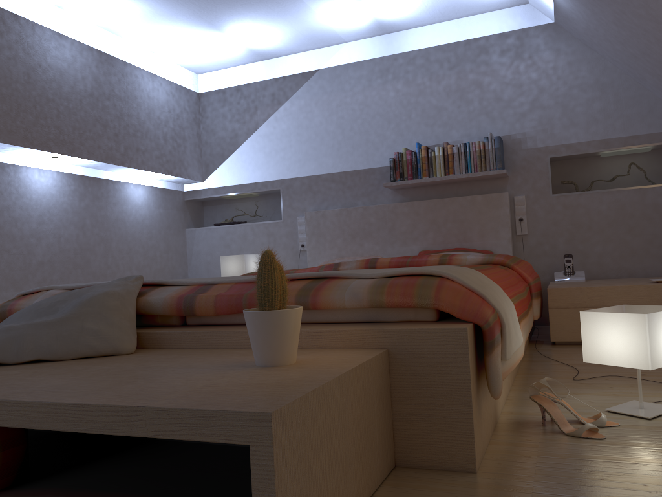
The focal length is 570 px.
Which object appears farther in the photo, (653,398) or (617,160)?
(617,160)

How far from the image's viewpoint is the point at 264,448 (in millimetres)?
909

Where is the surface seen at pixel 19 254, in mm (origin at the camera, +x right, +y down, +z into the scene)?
(-2028, 36, 3735)

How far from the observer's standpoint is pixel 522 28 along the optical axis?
168 inches

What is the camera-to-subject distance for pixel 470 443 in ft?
4.65

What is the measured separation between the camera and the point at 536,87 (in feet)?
13.9

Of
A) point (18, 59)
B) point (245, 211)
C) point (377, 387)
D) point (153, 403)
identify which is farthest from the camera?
point (245, 211)

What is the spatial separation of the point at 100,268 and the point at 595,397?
358 cm

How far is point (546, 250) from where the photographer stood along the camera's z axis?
419 cm

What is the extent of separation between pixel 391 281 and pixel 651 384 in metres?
1.28

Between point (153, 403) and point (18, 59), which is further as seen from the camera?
point (18, 59)

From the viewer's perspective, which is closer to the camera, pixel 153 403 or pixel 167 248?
pixel 153 403

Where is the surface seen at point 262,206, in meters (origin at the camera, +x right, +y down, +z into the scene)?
(-0.65, -0.39, 5.43)

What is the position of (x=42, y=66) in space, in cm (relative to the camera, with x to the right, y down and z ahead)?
(-187, -118, 373)

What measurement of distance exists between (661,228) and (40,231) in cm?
423

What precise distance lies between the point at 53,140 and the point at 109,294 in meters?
2.45

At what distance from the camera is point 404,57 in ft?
15.1

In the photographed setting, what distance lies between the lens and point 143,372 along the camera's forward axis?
1356mm

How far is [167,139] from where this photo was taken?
4.87 m

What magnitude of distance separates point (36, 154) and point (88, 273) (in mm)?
953

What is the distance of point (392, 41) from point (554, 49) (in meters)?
1.24

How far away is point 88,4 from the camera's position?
12.7ft

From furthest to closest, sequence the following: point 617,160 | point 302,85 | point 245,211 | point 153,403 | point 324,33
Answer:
point 245,211 > point 302,85 > point 324,33 > point 617,160 > point 153,403
